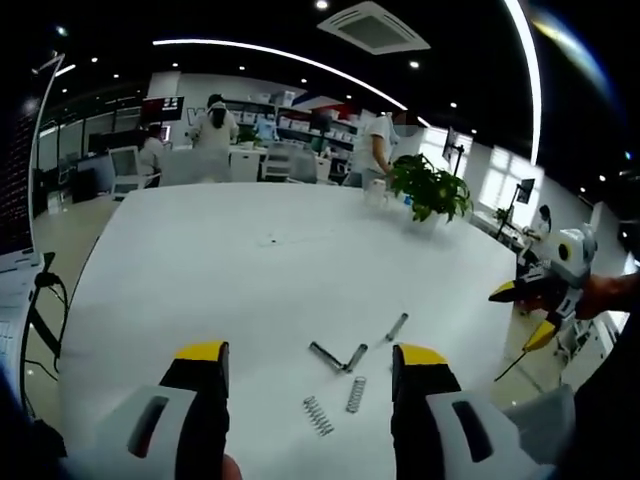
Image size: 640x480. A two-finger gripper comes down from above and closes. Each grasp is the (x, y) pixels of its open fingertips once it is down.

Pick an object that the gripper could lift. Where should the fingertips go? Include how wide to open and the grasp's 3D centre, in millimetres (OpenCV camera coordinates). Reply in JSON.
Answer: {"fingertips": [[341, 352], [357, 373]], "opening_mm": 37, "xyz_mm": [45, 144, 240]}

